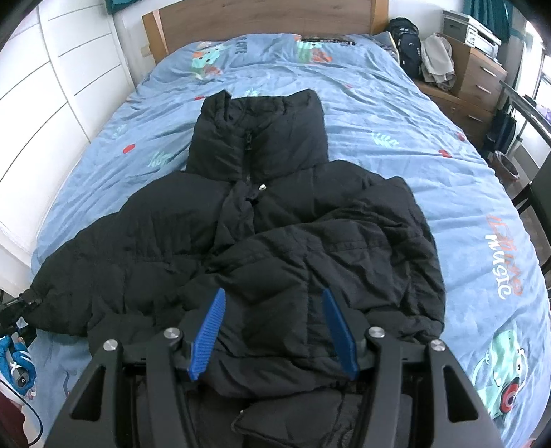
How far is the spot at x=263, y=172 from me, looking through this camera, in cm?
roughly 33.3 centimetres

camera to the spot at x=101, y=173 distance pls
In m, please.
roughly 0.463 metres

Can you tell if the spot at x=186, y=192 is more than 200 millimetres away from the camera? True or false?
true

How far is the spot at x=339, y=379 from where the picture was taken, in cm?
roughly 16.2 centimetres

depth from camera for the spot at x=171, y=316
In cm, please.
roughly 21.7 centimetres

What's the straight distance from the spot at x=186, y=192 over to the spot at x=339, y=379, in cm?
roughly 31.6 centimetres

